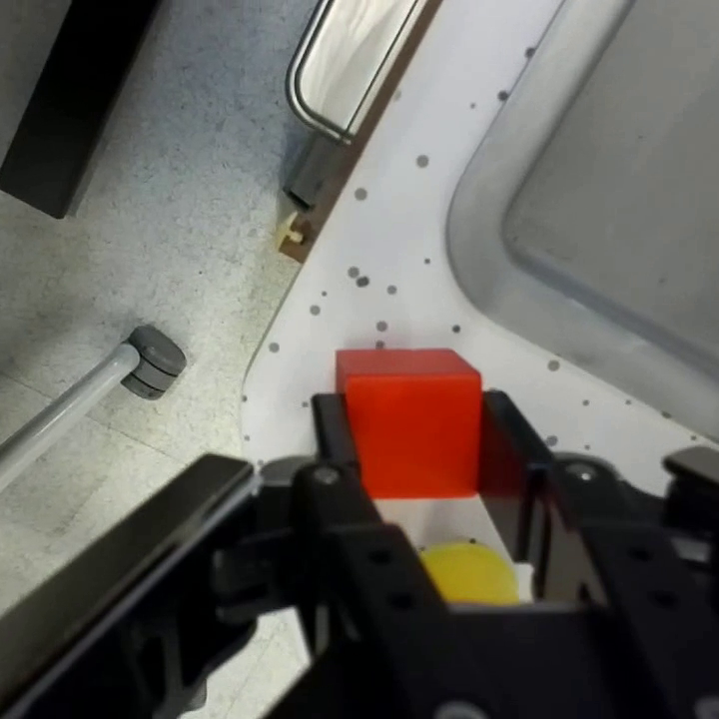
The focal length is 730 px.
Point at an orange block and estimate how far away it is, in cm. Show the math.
Location: (408, 387)
Edge pixels: (408, 350), (410, 498)
Size in pixels = sqrt((410 - 408)**2 + (498 - 350)**2) = 148 px
Real size ~ 3.6 cm
Distance = focal length * real size / size in pixels = 730 * 3.6 / 148 = 17.8 cm
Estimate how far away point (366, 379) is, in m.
0.163
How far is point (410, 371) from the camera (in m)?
0.166
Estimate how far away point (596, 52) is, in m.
0.183
